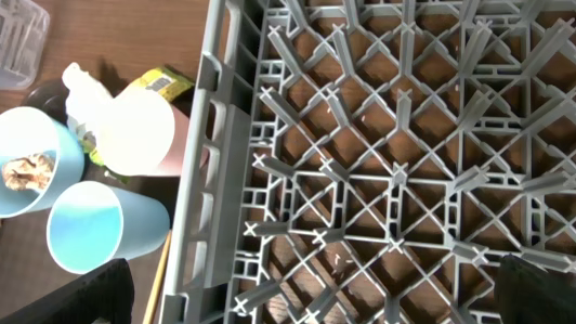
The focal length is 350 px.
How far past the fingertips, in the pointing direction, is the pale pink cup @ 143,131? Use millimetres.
212 mm
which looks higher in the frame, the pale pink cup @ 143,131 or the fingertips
The pale pink cup @ 143,131
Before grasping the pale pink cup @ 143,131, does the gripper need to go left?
Yes
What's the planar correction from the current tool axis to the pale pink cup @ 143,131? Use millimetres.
152 mm to the left, 33 mm down
